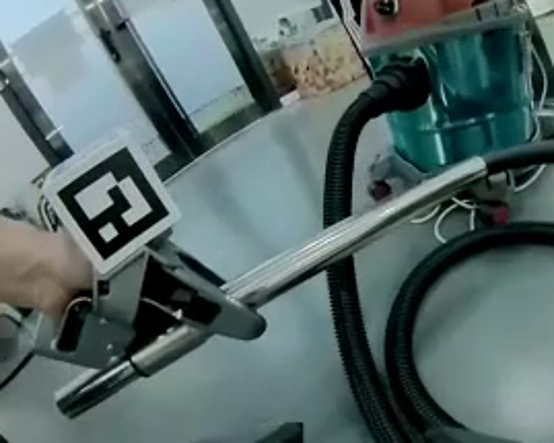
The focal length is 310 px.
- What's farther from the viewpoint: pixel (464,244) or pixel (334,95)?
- Pixel (334,95)
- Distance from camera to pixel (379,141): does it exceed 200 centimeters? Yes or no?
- No
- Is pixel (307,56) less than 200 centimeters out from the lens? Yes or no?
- No
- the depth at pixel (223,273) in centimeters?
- 85.1 centimeters
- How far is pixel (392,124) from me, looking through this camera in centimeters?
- 62.9 centimeters
